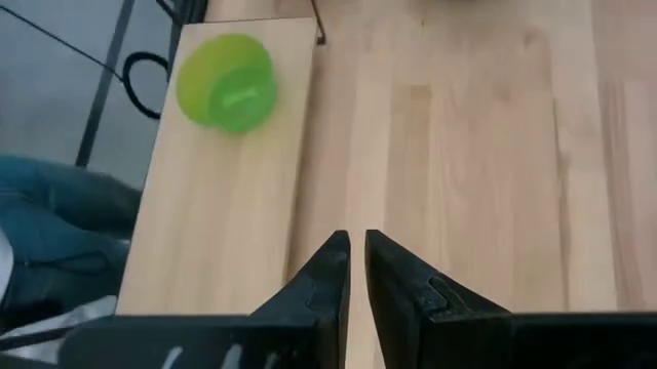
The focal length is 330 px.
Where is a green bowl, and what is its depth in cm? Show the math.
Location: (227, 81)
Edges: (181, 69), (276, 93)
Span in the image = √((276 - 181)² + (93 - 69)²) = 98 px
True span ≈ 11.5 cm
Distance from the camera = focal length · true span / span in the image = 330 · 11.5 / 98 = 38.7 cm
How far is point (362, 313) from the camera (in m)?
0.370
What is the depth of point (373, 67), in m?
0.444
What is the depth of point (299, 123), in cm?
39.5
